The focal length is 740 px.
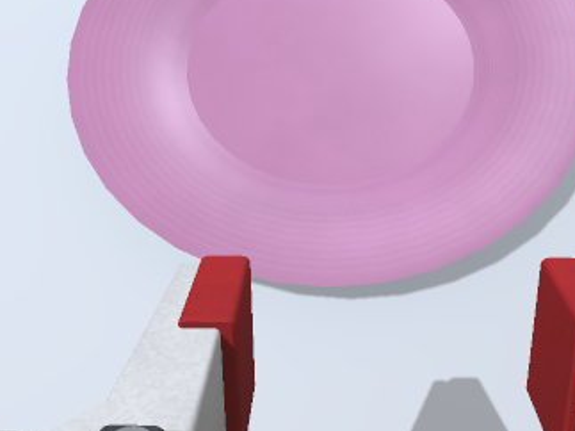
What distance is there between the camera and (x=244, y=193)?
0.23m

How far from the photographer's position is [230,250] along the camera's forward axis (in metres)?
0.22

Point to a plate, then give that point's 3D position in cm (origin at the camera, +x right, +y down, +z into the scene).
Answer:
(332, 75), at (1.6, -5.0, 26.1)

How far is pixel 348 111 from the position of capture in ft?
0.83

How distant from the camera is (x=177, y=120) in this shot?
0.827 ft

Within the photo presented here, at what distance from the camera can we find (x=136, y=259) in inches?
9.36

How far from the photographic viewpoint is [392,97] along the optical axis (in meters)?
0.26

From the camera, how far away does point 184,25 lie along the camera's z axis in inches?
10.72
